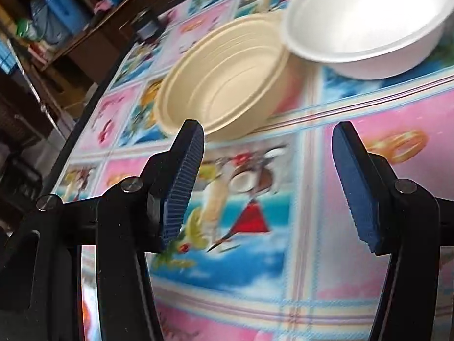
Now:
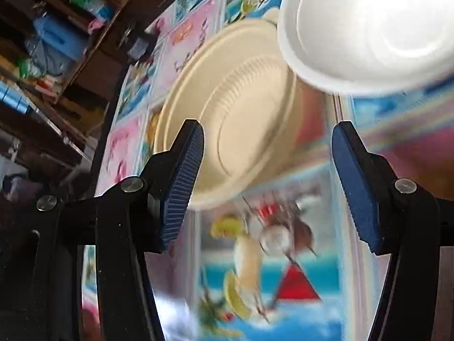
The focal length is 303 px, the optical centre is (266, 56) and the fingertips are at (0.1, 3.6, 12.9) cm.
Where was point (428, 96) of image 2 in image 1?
[380, 89]
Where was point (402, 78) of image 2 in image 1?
[362, 72]
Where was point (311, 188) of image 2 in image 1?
[280, 143]
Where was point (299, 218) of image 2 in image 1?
[265, 165]
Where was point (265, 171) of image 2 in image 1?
[245, 129]
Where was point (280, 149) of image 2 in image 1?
[260, 113]
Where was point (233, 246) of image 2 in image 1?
[204, 187]
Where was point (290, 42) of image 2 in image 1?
[288, 29]
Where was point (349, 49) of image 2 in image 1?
[331, 46]
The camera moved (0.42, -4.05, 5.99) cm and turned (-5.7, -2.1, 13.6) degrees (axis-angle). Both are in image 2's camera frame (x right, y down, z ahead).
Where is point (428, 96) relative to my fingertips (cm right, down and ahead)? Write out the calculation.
Same point in image 1: (380, 89)
Lens distortion: too large to triangulate
Estimated depth ≈ 14.9 cm
Right of the camera ≈ 8.9 cm
Down from the camera ≈ 2.2 cm
From the fingertips = (right, down, depth) - fingertips = (8.9, 2.2, 14.9) - (0.1, 3.6, 12.9) = (8.8, -1.4, 2.0) cm
Is that point where the fingertips would close? no
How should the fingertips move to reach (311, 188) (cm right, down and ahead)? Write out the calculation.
Same point in image 1: (280, 143)
Lens distortion: too large to triangulate
Estimated depth ≈ 17.0 cm
Right of the camera ≈ 2.7 cm
Down from the camera ≈ 8.0 cm
From the fingertips = (right, down, depth) - fingertips = (2.7, 8.0, 17.0) - (0.1, 3.6, 12.9) = (2.6, 4.4, 4.1) cm
Is that point where the fingertips would close? no
